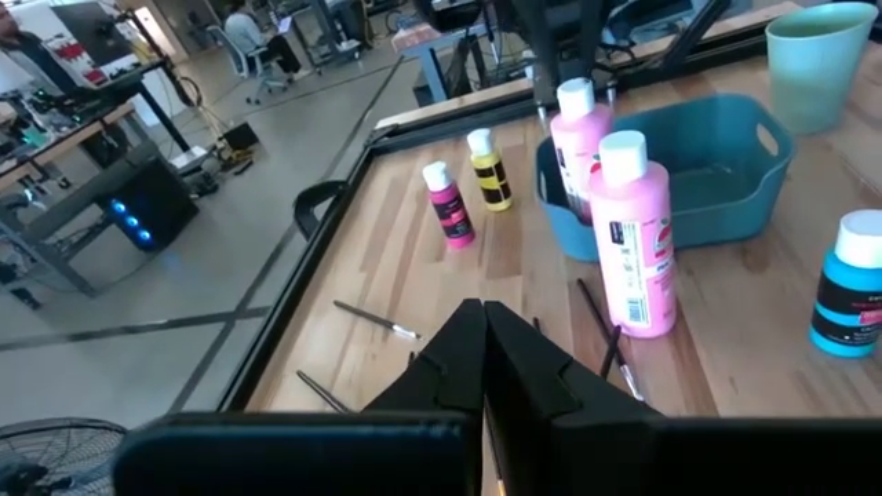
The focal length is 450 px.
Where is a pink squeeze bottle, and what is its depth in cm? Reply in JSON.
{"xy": [445, 197], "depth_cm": 48.5}
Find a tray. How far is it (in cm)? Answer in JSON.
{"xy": [721, 143], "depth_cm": 44.9}
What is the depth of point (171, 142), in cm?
433.3
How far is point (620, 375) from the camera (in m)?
0.330
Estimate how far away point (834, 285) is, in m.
0.263
